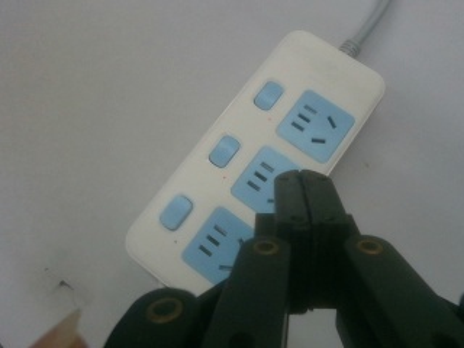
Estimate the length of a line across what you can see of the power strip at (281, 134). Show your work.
Physical span ≈ 16.4 cm
Opposite edges: (163, 281), (347, 55)
Span in the image = sqrt((347 - 163)^2 + (281 - 55)^2) = 291 px
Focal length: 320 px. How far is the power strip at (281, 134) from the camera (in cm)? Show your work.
Distance = focal length * physical span / span in the image = 320 * 16.4 / 291 = 18.0 cm
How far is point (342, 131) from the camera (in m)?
0.178
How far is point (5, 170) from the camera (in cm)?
20.5
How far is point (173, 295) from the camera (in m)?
0.061
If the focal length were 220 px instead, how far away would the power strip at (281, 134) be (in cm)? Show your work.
Distance = focal length * physical span / span in the image = 220 * 16.4 / 291 = 12.4 cm
